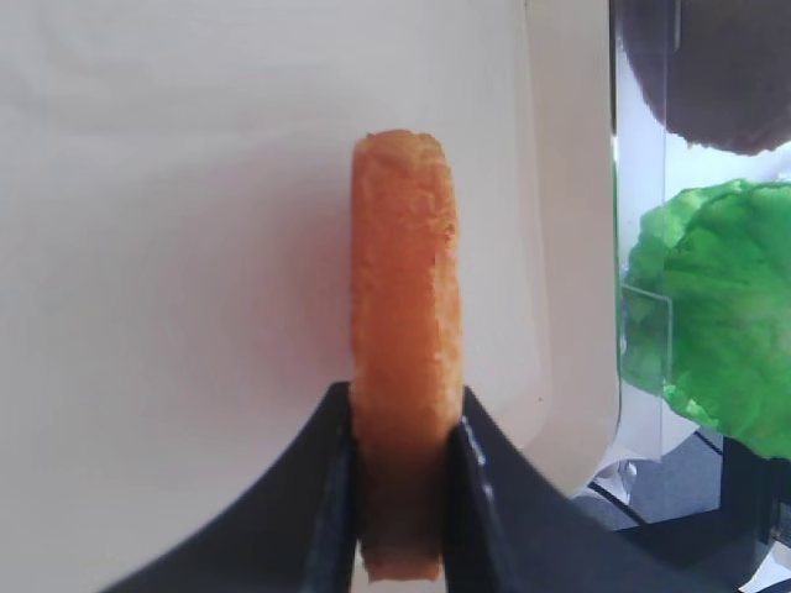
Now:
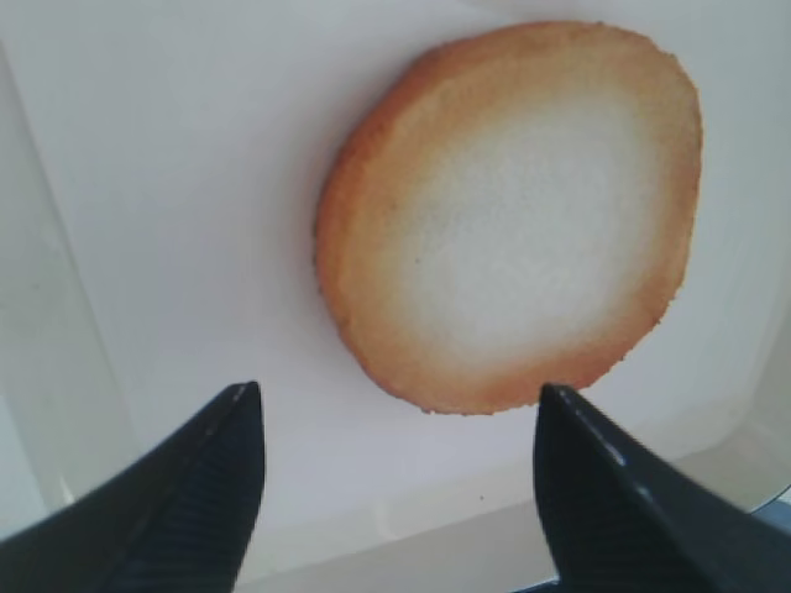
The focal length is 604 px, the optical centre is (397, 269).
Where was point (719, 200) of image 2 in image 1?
hidden
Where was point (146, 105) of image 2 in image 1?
out of view
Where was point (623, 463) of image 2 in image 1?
on the gripper
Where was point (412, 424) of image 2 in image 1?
hidden
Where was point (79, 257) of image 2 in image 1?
out of view
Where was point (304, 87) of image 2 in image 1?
out of view
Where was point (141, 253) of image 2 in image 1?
out of view
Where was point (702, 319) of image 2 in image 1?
[472, 330]
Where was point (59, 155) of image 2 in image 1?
out of view
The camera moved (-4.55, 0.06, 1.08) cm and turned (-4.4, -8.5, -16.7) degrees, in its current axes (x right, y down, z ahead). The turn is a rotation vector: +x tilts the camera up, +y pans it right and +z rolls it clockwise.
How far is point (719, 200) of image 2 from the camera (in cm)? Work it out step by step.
Match in image 1: hidden, so can't triangulate
Estimated depth ≈ 17.1 cm
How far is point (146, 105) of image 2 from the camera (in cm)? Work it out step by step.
Match in image 1: out of view, so can't triangulate
Estimated depth ≈ 11.2 cm
